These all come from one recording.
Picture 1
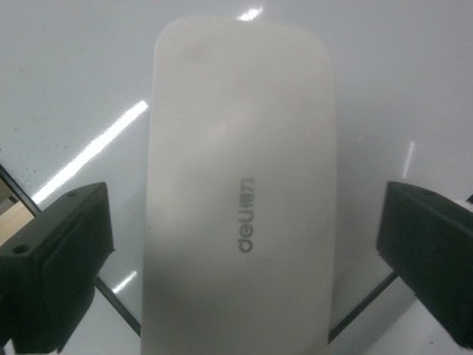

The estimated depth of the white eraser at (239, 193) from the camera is 0.095 m.
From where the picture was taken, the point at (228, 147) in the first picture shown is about 0.095 m away.
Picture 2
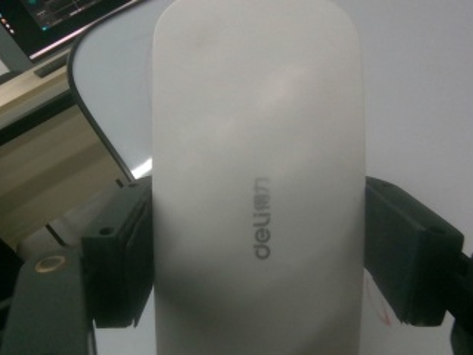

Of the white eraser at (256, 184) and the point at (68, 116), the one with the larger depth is the point at (68, 116).
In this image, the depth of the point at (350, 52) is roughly 0.092 m.
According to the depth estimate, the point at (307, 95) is 0.090 m from the camera.
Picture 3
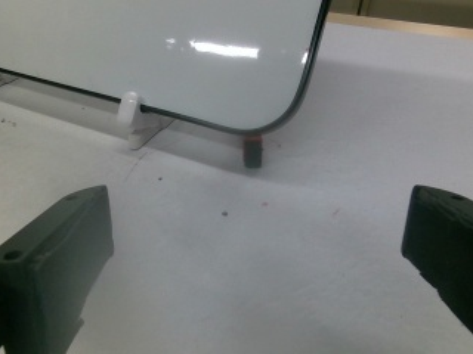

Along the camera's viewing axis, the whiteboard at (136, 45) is 0.196 m out.
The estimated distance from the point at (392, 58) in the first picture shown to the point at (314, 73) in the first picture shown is 0.059 m.
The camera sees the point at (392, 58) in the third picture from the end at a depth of 0.140 m.
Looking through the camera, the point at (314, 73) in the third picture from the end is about 0.103 m away.
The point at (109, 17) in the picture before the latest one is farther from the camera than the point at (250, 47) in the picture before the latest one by 0.085 m.
